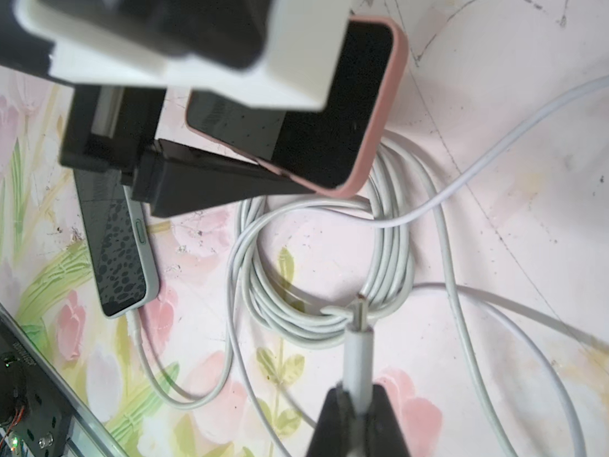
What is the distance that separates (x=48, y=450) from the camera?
1.411 ft

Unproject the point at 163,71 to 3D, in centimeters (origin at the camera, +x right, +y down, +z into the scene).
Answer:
(-2.7, -2.9, 7.5)

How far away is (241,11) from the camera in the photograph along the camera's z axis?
0.197 ft

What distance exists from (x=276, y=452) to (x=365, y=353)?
0.723ft

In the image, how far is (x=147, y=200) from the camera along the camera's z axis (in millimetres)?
151

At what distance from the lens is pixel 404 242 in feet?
0.643

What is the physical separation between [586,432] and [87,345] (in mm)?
414

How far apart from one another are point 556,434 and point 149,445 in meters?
0.317

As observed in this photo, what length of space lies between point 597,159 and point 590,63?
0.137ft

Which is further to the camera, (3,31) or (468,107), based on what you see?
(468,107)

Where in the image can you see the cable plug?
(359, 331)

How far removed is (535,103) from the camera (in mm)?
164

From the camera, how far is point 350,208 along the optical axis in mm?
220

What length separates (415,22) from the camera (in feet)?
0.641

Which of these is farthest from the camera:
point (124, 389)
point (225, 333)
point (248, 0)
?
point (124, 389)

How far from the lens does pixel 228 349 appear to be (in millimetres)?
288

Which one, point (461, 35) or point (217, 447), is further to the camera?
point (217, 447)

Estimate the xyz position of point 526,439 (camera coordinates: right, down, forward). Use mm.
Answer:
(110, 96, 178)
